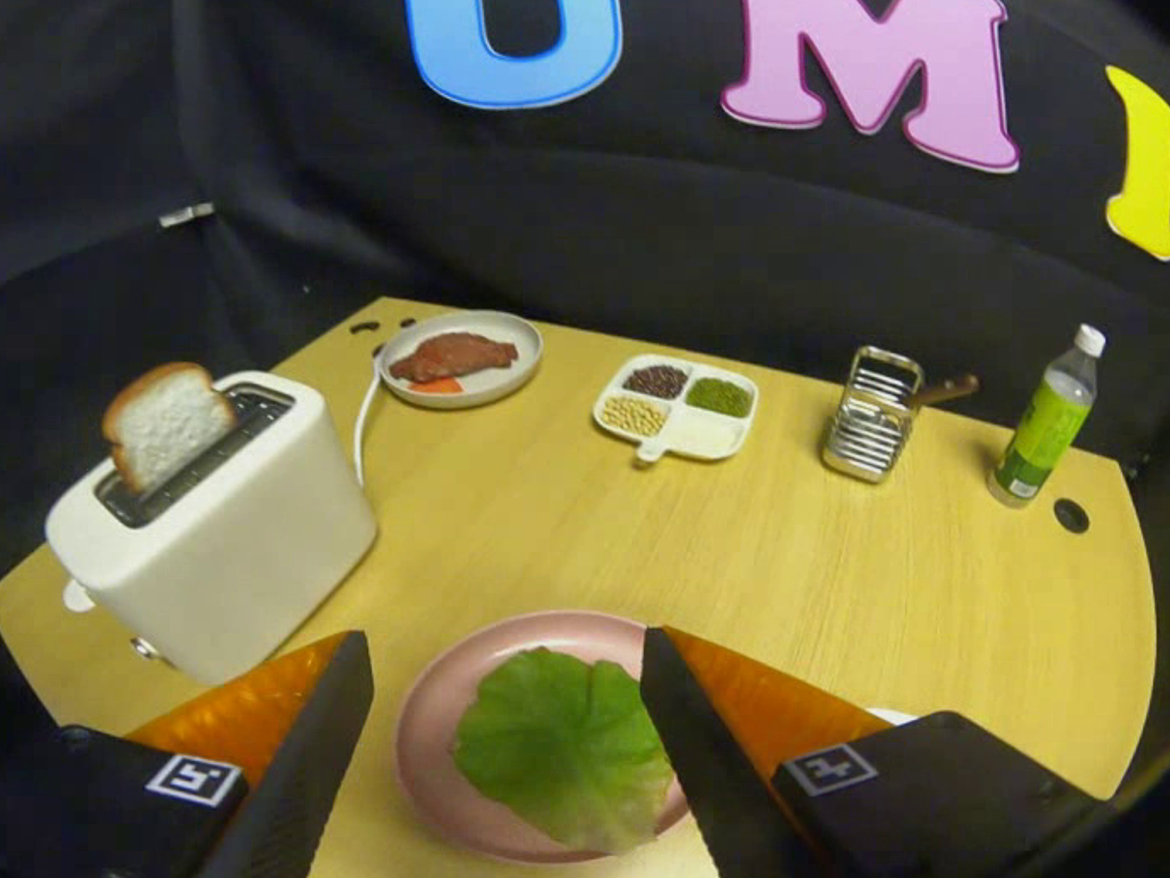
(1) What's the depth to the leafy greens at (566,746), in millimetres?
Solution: about 273 millimetres
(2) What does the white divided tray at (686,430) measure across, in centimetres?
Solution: about 16.1 centimetres
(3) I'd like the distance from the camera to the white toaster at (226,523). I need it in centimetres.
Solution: about 30.2 centimetres
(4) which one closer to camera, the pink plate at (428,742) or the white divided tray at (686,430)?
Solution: the pink plate
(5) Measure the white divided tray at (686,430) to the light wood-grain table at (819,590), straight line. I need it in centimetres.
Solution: about 22.2 centimetres
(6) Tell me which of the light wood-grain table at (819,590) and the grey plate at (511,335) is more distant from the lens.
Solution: the grey plate
